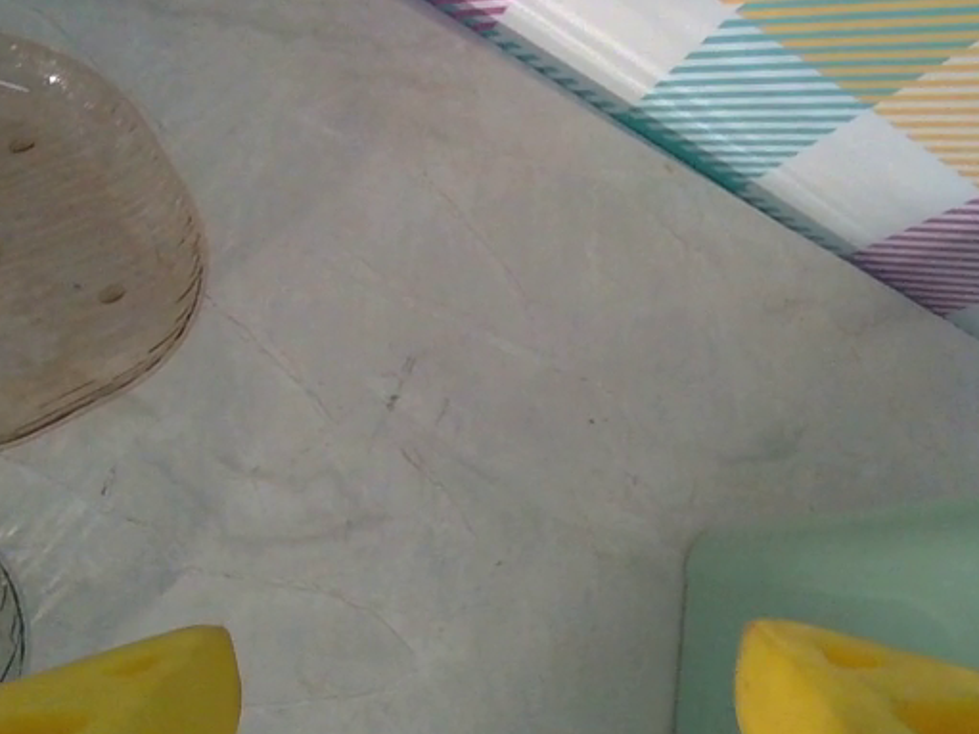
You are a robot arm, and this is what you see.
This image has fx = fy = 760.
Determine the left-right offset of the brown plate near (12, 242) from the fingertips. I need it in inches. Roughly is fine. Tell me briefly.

That's 7 inches left.

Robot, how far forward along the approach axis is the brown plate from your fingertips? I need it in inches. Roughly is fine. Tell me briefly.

Roughly 8 inches ahead of the tips.

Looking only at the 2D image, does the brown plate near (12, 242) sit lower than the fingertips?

No.

